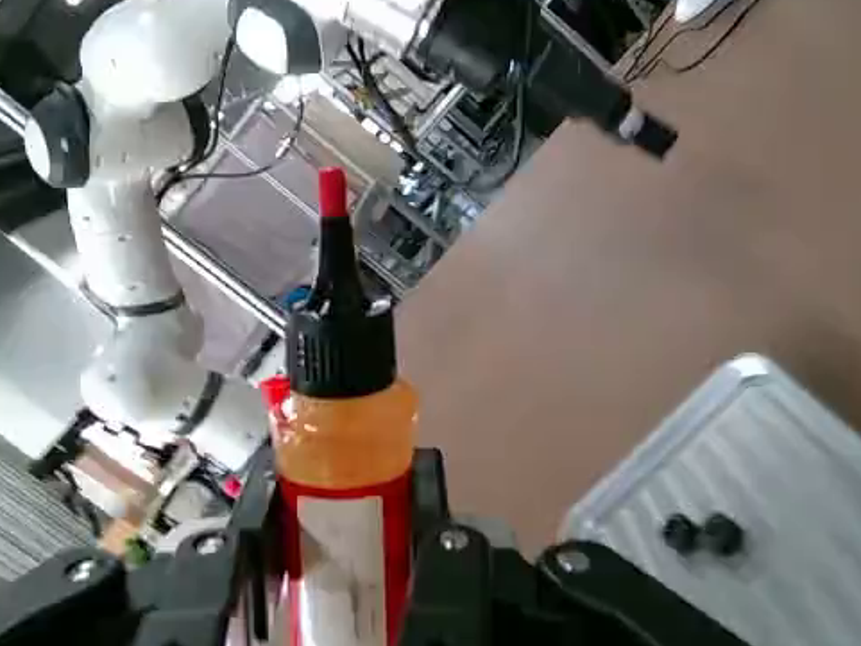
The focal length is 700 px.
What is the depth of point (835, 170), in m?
0.56
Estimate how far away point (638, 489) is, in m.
0.48
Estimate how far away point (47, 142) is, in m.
0.68
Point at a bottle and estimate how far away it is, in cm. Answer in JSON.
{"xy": [348, 414], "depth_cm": 12.5}
